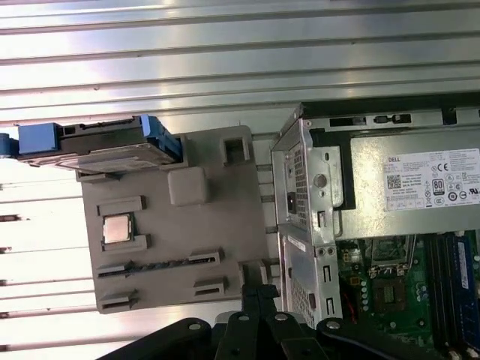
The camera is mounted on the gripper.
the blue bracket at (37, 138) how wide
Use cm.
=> 2.8
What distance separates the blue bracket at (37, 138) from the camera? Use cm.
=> 21.6
